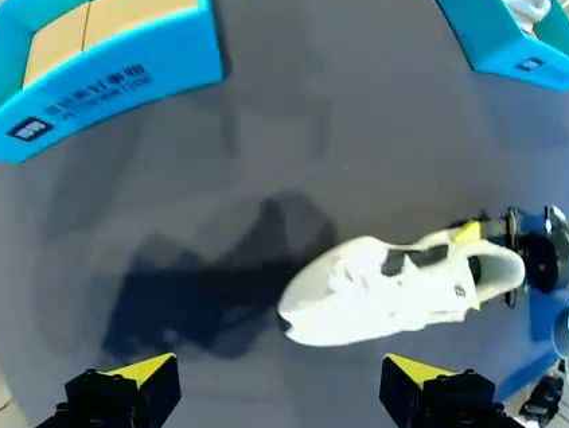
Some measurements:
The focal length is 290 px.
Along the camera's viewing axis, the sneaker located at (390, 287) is 258mm out.
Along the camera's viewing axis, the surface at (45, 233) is 309mm out.
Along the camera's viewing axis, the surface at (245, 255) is 330mm out.
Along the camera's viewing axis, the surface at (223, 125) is 334mm out.
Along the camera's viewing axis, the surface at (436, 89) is 360mm out.
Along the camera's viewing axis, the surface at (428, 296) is 246mm out.
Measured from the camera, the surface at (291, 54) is 344mm away.
